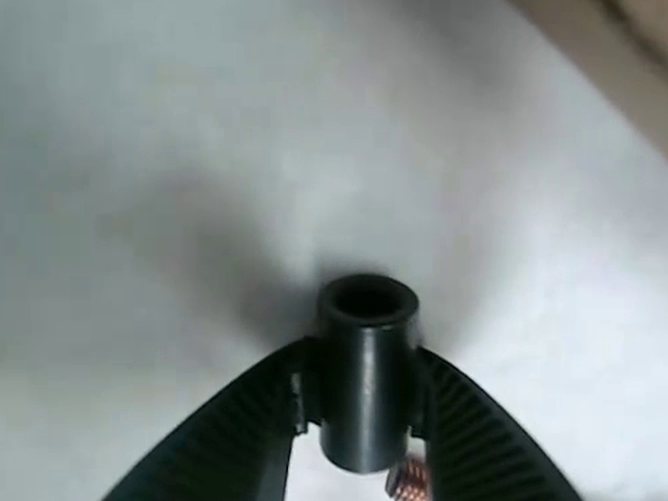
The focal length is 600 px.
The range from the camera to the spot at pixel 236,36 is 9 centimeters.
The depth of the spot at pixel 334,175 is 10 centimeters.
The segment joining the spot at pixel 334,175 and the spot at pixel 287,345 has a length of 4 centimeters.
